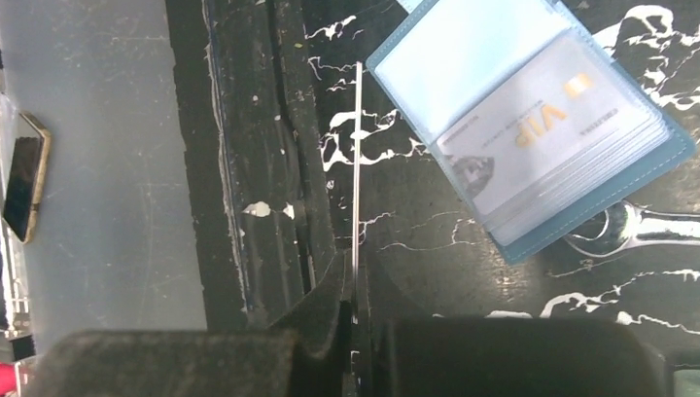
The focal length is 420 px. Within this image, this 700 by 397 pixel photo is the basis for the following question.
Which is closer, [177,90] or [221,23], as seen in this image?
[221,23]

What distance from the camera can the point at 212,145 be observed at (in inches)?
14.76

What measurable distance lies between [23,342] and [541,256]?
69.3 centimetres

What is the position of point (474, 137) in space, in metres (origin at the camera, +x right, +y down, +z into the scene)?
(0.069, -0.034, 0.233)

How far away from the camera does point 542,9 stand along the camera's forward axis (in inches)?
8.58

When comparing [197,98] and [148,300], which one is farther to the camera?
[148,300]

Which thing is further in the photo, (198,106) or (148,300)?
(148,300)

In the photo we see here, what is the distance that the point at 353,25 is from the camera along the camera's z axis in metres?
0.292

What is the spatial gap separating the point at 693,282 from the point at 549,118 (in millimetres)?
104

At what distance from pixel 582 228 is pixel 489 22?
123mm

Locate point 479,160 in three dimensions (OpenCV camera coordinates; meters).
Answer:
(0.071, -0.021, 0.229)

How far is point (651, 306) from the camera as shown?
203mm

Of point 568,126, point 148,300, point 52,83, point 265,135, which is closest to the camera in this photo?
point 568,126

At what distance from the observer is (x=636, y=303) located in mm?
206

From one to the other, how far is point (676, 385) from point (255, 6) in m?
0.370

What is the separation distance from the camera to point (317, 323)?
0.081 m

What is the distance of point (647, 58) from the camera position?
0.200m

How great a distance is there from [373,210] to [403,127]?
0.194 feet

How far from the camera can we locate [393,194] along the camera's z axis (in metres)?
0.280

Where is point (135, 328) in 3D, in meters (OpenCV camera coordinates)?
(-0.231, 0.140, 0.458)

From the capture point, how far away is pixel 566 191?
0.207 meters

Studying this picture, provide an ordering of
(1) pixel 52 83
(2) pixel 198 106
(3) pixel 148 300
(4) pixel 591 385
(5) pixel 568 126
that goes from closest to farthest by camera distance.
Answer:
(4) pixel 591 385, (5) pixel 568 126, (2) pixel 198 106, (3) pixel 148 300, (1) pixel 52 83

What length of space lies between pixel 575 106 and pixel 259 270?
263 mm
